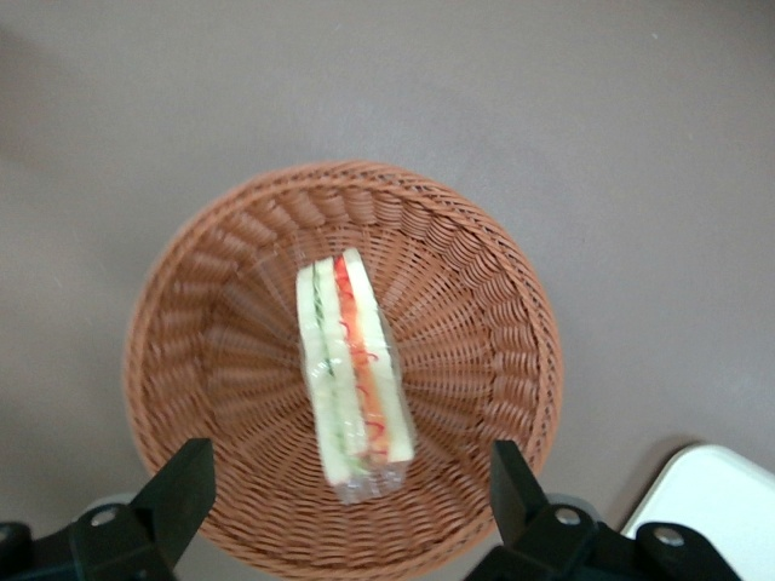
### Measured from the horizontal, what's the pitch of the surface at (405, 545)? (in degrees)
53

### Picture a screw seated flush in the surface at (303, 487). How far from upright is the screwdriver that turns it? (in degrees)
1

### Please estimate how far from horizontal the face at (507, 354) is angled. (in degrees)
65

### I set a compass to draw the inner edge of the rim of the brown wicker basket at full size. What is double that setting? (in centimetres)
27

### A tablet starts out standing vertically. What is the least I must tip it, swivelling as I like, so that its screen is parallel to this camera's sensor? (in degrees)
85

